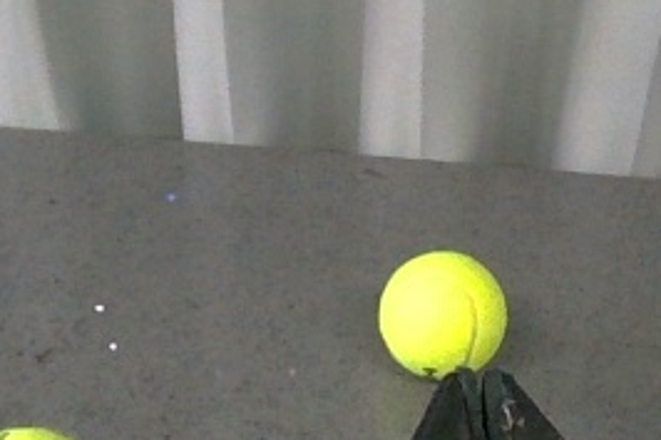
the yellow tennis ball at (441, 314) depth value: 51.4 cm
